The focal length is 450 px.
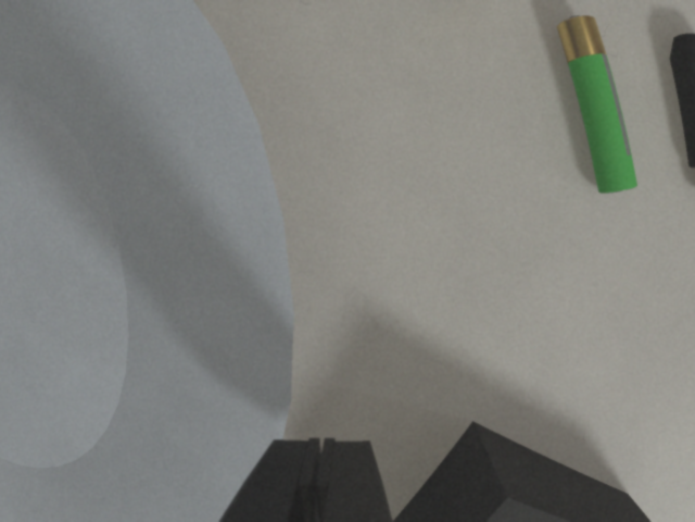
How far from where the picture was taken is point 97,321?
0.108 m

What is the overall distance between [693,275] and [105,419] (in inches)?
6.96

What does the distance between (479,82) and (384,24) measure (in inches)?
1.06

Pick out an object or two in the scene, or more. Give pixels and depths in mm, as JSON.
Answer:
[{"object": "battery", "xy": [598, 103], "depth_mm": 89}, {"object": "plate", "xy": [97, 265], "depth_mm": 106}]

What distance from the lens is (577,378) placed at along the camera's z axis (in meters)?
0.109

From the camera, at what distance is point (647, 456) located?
11.2 centimetres

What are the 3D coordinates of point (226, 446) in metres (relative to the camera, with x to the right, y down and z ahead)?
(-0.030, 0.044, 0.099)

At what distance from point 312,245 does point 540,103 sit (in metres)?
0.066

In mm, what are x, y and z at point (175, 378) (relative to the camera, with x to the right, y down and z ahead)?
(-43, 29, 103)

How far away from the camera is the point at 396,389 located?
111 mm

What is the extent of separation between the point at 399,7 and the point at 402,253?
0.061 m

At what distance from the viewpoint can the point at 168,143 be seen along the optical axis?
9.2 cm

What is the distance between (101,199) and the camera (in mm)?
104

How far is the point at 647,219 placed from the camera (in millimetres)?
101

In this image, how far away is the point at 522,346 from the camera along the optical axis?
0.108 m
